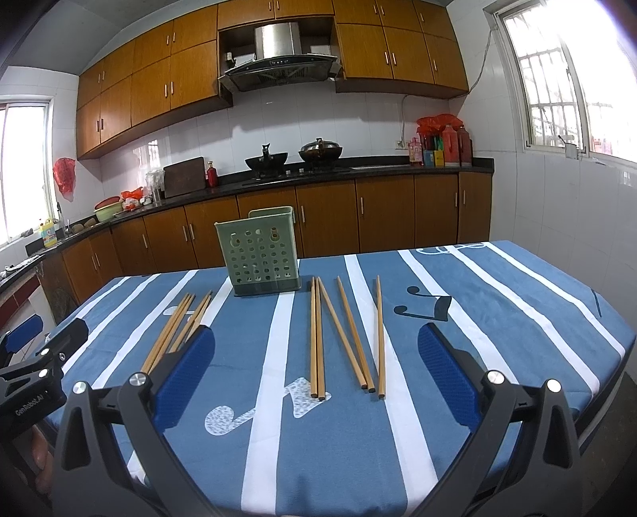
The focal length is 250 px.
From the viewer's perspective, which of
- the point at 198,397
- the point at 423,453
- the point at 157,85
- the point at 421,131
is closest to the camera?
the point at 423,453

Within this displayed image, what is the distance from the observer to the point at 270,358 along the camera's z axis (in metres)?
0.281

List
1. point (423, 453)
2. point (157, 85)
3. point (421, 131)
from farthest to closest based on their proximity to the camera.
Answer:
1. point (421, 131)
2. point (157, 85)
3. point (423, 453)

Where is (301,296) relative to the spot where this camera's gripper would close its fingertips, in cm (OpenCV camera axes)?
(-2.9, 2.7, 28.6)

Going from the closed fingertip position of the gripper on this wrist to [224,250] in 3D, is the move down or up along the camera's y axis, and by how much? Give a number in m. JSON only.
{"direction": "up", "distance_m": 0.052}

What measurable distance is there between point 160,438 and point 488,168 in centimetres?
214.5

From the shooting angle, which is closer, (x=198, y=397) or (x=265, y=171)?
(x=198, y=397)

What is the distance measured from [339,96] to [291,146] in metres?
0.624

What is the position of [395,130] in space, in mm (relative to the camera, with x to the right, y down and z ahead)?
(691, -1139, 1861)

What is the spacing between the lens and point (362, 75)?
1374 millimetres

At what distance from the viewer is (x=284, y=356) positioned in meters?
0.284

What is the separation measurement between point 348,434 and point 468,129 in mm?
2338

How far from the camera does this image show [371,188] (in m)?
1.494

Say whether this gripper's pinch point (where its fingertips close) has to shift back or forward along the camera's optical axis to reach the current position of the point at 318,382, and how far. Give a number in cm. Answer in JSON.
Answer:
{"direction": "forward", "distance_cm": 10.5}

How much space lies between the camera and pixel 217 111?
66.66 inches

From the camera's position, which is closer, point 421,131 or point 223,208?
point 223,208

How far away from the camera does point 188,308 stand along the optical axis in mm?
404

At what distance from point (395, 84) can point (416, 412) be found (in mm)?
2091

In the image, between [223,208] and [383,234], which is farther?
[383,234]

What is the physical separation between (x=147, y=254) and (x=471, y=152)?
8.986ft

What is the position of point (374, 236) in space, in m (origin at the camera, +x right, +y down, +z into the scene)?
(0.386, -0.153, 1.614)

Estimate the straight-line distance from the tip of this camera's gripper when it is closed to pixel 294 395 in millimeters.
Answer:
144

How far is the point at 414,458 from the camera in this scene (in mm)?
141

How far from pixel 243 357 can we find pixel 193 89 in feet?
6.168

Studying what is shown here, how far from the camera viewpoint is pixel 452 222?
161.2 centimetres

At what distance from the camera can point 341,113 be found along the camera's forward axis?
179.0cm

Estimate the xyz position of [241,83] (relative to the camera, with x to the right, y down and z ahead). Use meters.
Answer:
(-0.587, -1.356, 1.455)
